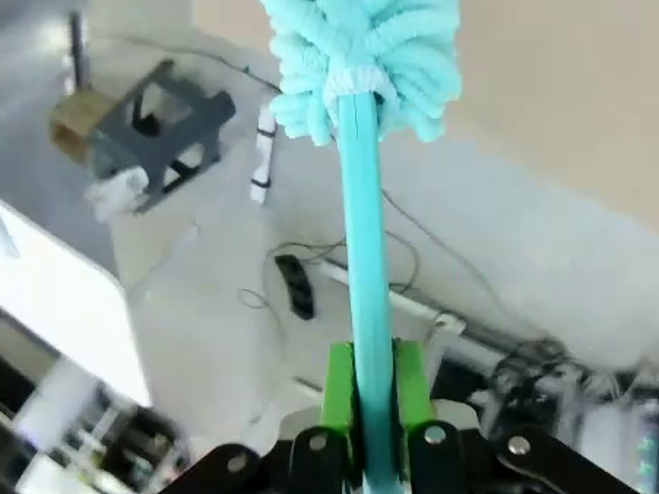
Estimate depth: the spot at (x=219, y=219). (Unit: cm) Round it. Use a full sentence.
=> The spot at (x=219, y=219) is at a depth of 216 centimeters.
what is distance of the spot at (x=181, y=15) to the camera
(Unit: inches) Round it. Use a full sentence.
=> The distance between the lens and the spot at (x=181, y=15) is 63 inches.
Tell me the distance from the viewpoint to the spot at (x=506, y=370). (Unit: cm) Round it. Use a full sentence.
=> The camera sees the spot at (x=506, y=370) at a depth of 181 centimeters.
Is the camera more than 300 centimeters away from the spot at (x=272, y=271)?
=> no
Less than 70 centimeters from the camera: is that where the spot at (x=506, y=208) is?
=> no
